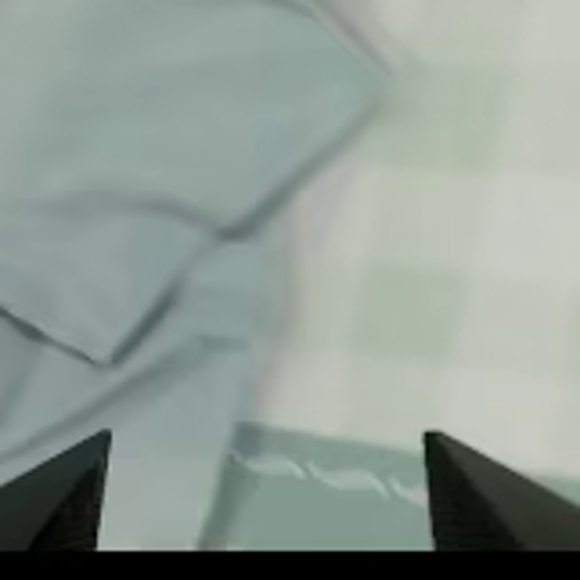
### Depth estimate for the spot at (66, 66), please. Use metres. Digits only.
0.343

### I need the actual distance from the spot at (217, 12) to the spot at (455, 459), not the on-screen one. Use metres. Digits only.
0.213

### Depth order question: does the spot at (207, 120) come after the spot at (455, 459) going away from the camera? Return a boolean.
true

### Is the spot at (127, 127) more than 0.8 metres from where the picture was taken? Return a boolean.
false

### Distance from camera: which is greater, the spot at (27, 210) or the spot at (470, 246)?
spot at (27, 210)

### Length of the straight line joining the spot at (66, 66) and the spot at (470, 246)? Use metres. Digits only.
0.181

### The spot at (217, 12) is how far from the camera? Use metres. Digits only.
0.321

